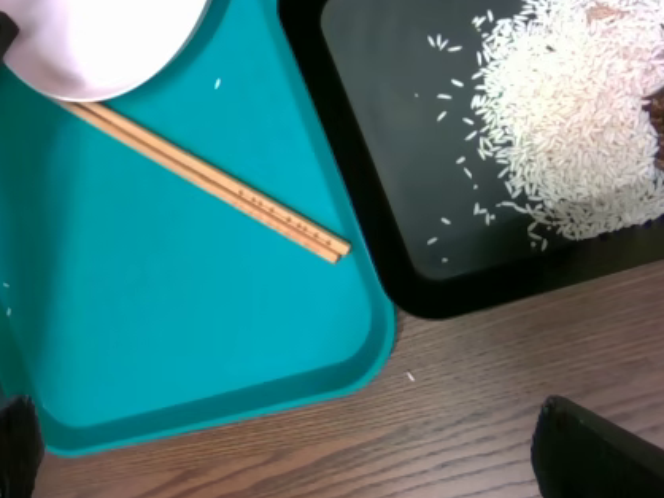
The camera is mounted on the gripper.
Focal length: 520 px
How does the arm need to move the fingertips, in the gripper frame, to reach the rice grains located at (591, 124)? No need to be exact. 145 mm to the right, 17 mm up, 172 mm forward
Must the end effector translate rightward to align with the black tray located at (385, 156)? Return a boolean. true
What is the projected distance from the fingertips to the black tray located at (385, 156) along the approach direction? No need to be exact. 200 mm
